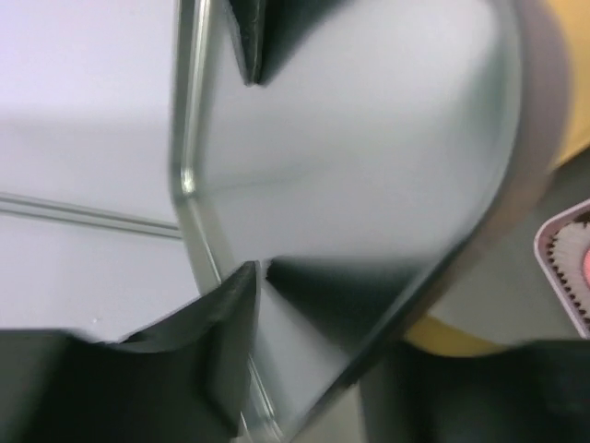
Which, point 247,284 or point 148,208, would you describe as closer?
point 247,284

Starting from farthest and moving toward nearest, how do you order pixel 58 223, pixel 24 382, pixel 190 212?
1. pixel 58 223
2. pixel 190 212
3. pixel 24 382

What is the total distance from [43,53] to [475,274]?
23.57 inches

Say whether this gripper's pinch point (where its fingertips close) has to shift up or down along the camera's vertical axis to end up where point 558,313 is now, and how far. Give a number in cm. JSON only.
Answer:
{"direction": "down", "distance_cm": 4.4}

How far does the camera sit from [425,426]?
6.3cm

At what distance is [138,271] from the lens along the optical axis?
28.78 inches

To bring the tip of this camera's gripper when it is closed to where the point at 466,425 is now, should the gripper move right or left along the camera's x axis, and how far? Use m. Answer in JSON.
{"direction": "right", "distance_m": 0.022}

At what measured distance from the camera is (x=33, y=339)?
0.112ft

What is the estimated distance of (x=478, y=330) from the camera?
28.9 cm

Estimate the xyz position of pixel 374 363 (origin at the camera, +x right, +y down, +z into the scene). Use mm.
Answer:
(19, 37, 93)

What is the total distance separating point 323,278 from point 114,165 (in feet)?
2.175

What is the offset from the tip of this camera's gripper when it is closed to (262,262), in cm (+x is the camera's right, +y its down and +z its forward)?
(-1.8, -0.1, 1.4)

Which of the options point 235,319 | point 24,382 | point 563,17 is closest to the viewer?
point 24,382

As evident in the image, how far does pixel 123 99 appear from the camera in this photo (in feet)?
1.869

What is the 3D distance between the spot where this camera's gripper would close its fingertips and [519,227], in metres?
0.215

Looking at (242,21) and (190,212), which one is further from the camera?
(190,212)

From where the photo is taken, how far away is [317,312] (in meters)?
0.127

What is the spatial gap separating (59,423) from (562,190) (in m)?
0.312

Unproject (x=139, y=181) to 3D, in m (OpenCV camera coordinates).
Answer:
(-0.321, -0.082, 0.718)

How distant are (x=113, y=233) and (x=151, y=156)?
0.199 meters

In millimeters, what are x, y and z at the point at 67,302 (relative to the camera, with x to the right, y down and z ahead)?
(-407, 140, 626)

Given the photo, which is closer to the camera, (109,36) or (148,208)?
(109,36)

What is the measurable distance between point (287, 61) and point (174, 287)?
708 mm

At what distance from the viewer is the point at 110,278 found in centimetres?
69.1

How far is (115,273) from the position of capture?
0.703 metres

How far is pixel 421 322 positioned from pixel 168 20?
55.2cm

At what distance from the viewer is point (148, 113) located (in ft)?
1.974
